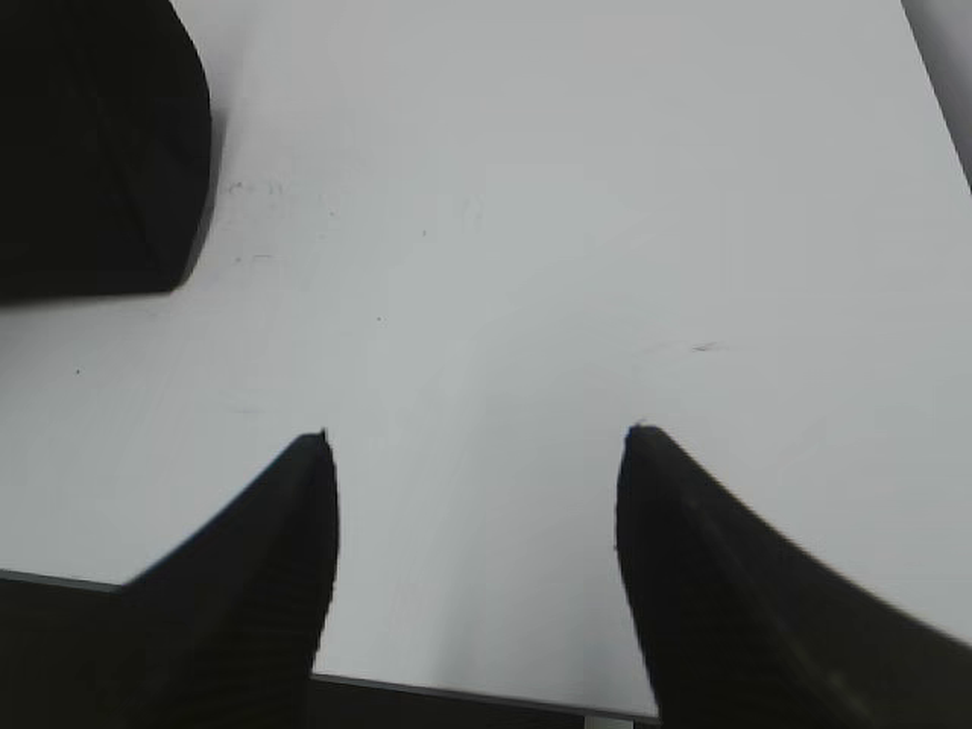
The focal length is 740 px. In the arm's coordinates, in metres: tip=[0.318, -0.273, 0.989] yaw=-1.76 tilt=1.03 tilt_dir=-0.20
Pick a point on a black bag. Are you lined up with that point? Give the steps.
Black bag: at (107, 122)
Spot straight below the gripper: (464, 716)
Gap right in the picture ≈ -0.166 m
Gap up in the picture ≈ 0.234 m
Picture right, in the arm's axes = (cos(yaw), sin(yaw)) = (cos(-1.76), sin(-1.76)) = (-0.188, -0.982)
Picture up, in the arm's axes = (-sin(yaw), cos(yaw)) = (0.982, -0.188)
Move = gap right × picture right + gap up × picture up = -0.166 × (-0.188, -0.982) + 0.234 × (0.982, -0.188) = (0.261, 0.119) m
New position = tip + move = (0.318, -0.273) + (0.261, 0.119) = (0.579, -0.154) m
Distance to move = √(0.261² + 0.119²) = 0.287 m
Lined up (within 0.02 m)? 0.287 ≥ 0.02, so no
